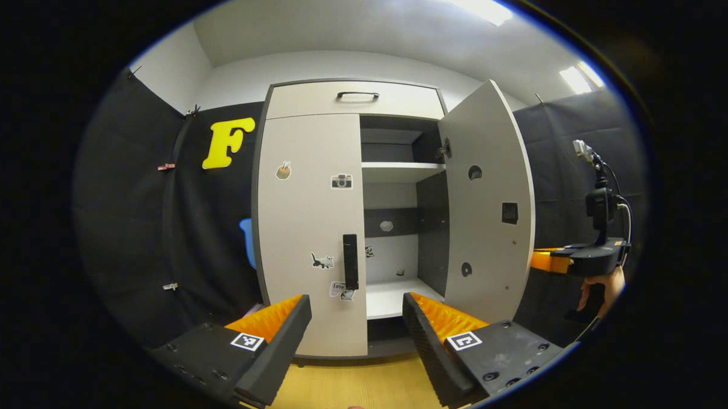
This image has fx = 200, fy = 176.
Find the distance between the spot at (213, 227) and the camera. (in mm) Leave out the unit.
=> 724
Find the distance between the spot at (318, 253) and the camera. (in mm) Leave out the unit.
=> 423
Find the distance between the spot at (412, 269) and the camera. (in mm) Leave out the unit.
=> 751
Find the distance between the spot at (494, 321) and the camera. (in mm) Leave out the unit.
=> 240
